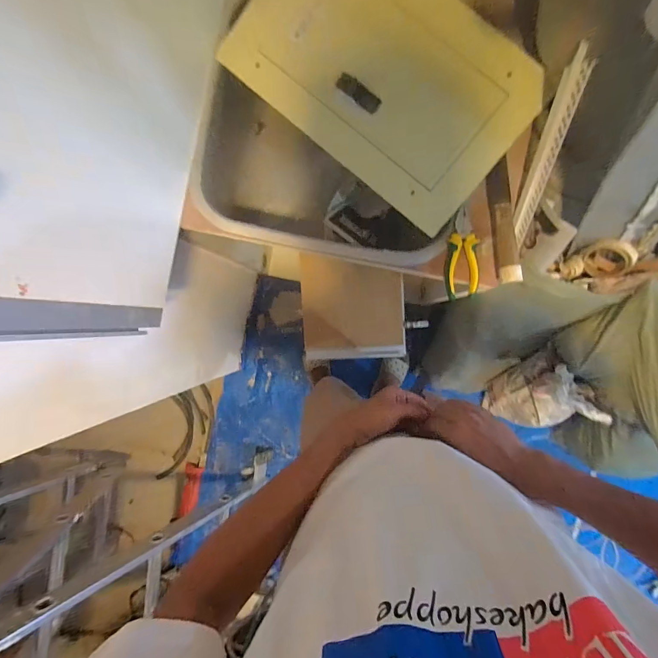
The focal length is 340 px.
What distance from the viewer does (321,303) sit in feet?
3.676

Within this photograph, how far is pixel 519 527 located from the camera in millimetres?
277

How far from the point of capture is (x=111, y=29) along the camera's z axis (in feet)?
1.427

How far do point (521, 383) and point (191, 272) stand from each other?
100.7 cm

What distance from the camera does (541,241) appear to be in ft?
2.117

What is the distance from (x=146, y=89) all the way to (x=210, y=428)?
4.514 ft

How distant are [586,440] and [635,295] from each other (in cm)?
83.7

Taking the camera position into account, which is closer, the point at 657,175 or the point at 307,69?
the point at 657,175

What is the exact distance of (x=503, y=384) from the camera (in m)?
1.101

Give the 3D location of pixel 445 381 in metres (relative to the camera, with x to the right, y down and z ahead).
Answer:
(0.435, 0.191, 1.243)

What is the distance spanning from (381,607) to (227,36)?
0.814 m

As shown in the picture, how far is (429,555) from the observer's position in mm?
278

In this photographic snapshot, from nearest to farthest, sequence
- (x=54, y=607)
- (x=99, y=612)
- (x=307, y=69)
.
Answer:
(x=307, y=69), (x=54, y=607), (x=99, y=612)

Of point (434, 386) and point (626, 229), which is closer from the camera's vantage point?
point (626, 229)

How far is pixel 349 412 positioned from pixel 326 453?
0.199ft

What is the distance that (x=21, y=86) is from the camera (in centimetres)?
36.1

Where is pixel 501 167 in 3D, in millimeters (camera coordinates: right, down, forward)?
(285, -266, 544)

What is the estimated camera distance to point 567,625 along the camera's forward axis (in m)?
0.206

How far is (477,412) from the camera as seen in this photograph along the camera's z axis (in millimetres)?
420

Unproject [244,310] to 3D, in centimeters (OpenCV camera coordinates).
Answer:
(-32.1, -7.4, 134.5)

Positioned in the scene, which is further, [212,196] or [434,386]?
[434,386]

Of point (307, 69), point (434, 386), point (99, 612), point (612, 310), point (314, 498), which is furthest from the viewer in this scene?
point (99, 612)

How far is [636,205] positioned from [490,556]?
1.924 ft
